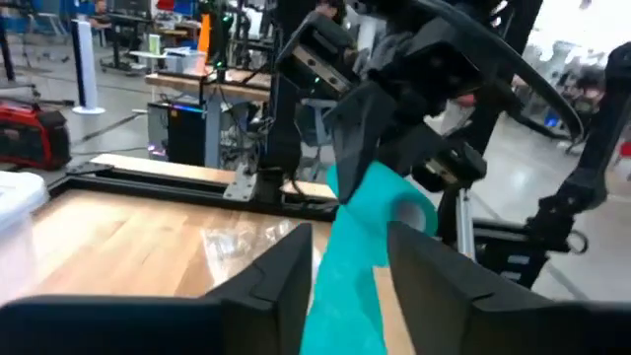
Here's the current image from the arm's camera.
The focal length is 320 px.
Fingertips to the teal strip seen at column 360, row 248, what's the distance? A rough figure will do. About 78 mm
